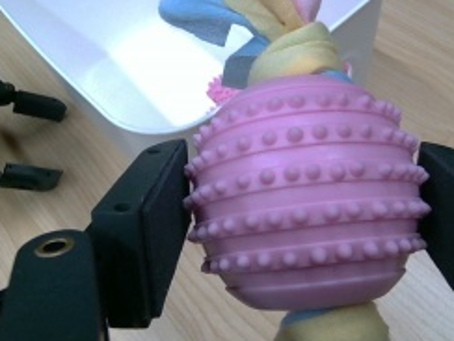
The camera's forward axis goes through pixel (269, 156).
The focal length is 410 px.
- Give the 3D coordinates of the pink studded rubber ball relative to the camera origin, in cm, with the axis convention x right, y down, z forward.
= (0.7, 0.4, 7.4)
